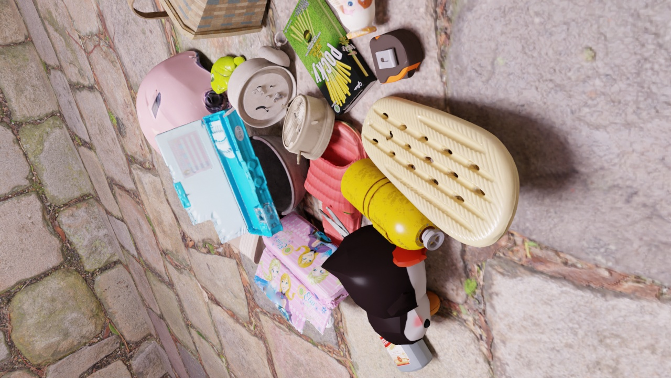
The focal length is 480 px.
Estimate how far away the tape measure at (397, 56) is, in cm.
56.2
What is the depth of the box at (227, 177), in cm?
84.7
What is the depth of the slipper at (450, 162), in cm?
54.9
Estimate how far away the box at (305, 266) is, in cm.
82.2
